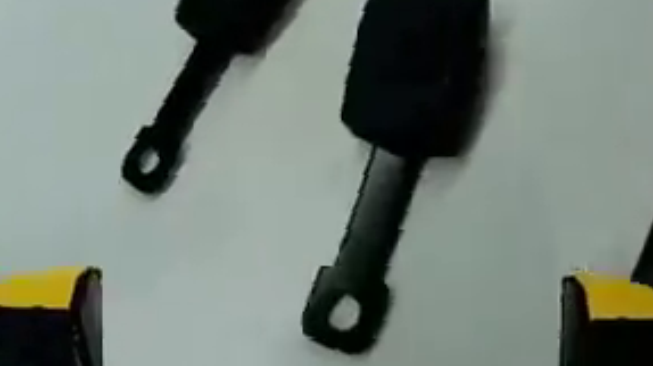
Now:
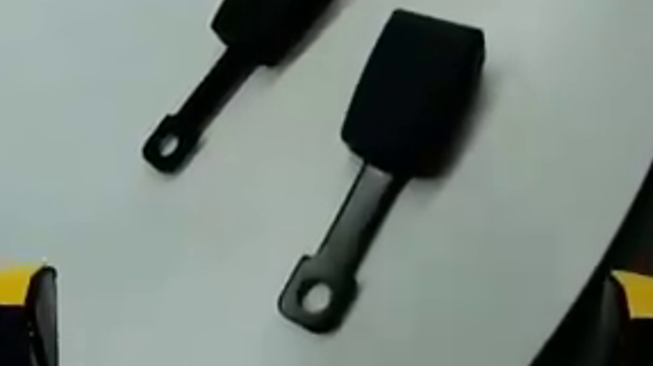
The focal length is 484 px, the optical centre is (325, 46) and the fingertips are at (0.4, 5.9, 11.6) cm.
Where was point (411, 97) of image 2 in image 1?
[412, 69]
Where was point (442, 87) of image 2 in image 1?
[448, 47]
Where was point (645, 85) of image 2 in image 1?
out of view
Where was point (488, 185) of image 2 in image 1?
[514, 156]
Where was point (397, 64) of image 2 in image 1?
[392, 28]
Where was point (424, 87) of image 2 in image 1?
[427, 50]
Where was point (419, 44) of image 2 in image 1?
[414, 1]
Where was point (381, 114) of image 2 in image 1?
[383, 88]
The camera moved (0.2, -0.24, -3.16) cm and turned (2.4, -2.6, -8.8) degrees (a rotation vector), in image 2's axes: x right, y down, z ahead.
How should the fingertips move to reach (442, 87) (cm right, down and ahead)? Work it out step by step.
In image 1: (448, 47)
Lens distortion: small
With the camera's turn undone = (448, 47) rotated by (-2.4, 2.6, 8.8) degrees = (469, 88)
Disparity in x = 469 - 442 = 27 px
Pixels from centre = 469 - 325 = 144 px
Depth = (focal length * move right - pixels from centre * move ahead) / disparity = (484 * 0.2 - 144 * (-3.16)) / 27 = (96.8 - (-455.04)) / 27 = 551.84 / 27 = 20.4 cm
Right of the camera = (x - centre x) * depth / focal length = (442 - 325) * 20.4 / 484 = 4.9 cm
Down from the camera = (y - centre y) * depth / focal length = (87 - 46) * 20.4 / 484 = 1.7 cm
Offset = (right, down, depth) - fingertips = (4.9, 1.7, 20.4) - (0.4, 5.9, 11.6) = (4.5, -4.2, 8.8) cm
Would the fingertips close on that exact spot? no
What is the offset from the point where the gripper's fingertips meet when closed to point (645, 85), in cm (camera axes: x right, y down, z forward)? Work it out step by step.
In image 1: out of view, so can't triangulate
Estimated depth: about 20.8 cm
Right of the camera: about 16.3 cm
Down from the camera: about 2.0 cm
Offset = (right, down, depth) - fingertips = (16.3, 2.0, 20.8) - (0.4, 5.9, 11.6) = (15.9, -3.9, 9.2) cm
Would the fingertips close on that exact spot? no
